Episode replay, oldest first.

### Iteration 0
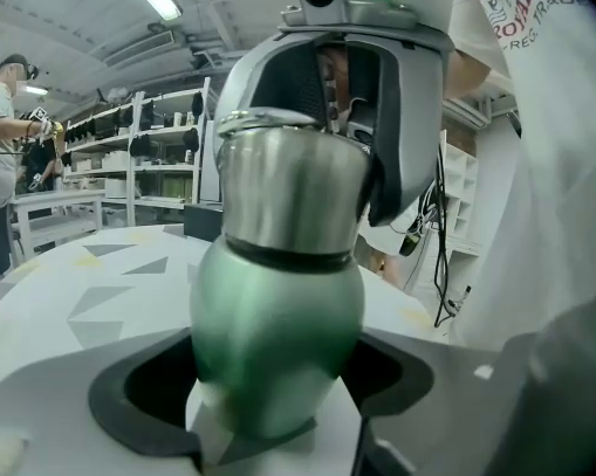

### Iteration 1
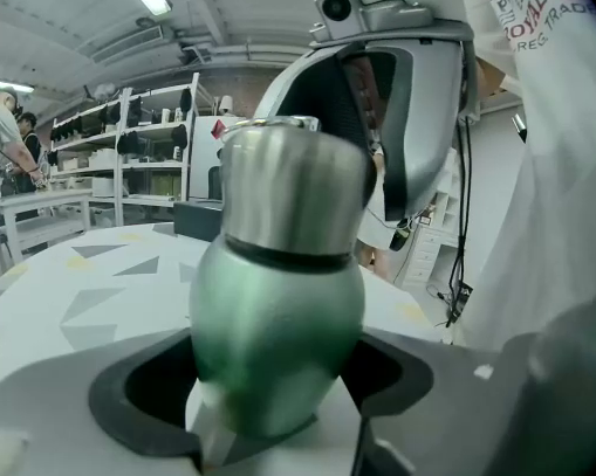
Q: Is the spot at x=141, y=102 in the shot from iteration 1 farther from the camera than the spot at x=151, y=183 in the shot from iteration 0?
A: no
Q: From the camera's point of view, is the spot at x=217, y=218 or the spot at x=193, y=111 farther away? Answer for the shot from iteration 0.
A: the spot at x=193, y=111
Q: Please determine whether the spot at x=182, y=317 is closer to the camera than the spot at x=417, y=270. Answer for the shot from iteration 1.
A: yes
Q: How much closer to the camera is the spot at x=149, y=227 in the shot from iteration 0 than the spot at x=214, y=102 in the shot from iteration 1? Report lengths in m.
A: 1.4 m
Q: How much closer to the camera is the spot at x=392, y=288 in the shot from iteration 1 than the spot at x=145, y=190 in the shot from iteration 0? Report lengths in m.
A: 1.5 m
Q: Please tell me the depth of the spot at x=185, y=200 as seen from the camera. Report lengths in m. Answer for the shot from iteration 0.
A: approximately 1.8 m
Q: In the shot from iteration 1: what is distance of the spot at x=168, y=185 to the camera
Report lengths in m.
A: approximately 1.7 m
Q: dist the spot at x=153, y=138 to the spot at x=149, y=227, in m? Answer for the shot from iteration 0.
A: approximately 2.2 m
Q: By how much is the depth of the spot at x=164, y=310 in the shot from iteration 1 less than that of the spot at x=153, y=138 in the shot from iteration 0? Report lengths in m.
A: 1.4 m
